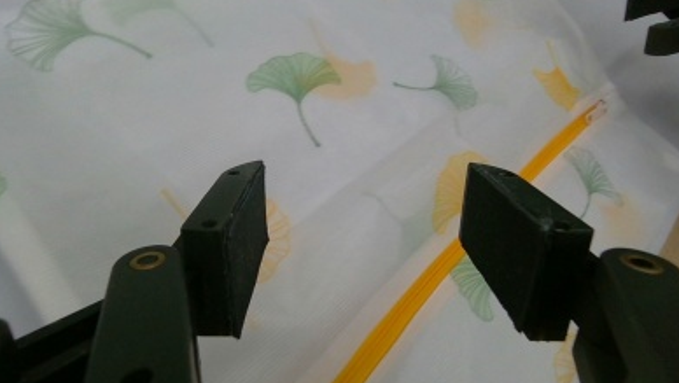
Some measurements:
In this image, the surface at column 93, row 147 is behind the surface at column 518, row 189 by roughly 0.084 m.
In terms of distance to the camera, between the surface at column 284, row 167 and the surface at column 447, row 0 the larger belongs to the surface at column 447, row 0.
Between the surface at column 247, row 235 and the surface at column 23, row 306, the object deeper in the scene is the surface at column 23, row 306.
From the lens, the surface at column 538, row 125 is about 0.282 m away.
